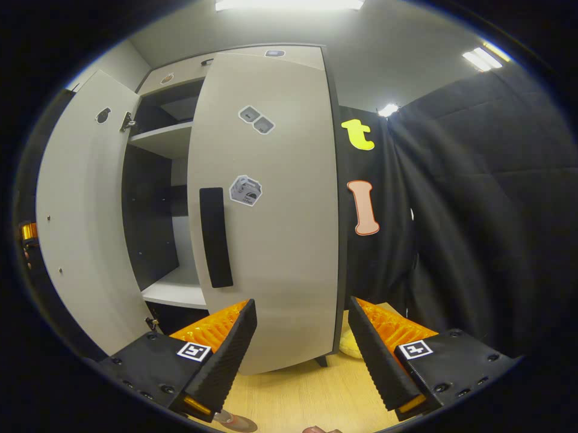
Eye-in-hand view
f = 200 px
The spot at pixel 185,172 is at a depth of 64.1 cm.
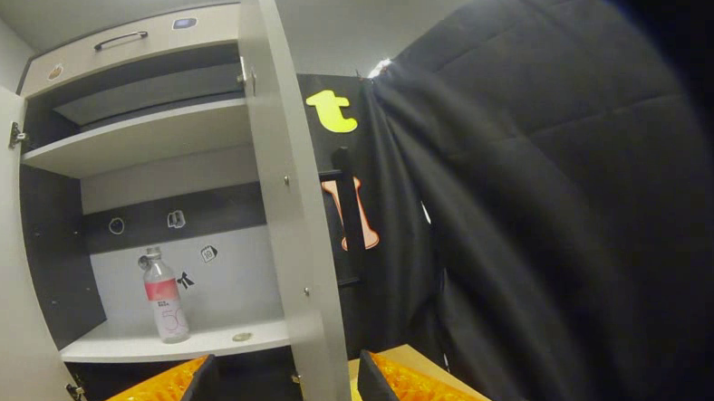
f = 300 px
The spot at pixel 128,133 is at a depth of 38.5 cm.
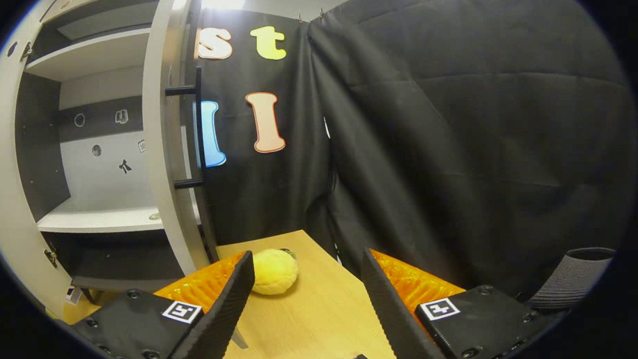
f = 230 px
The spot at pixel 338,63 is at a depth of 96.1 cm.
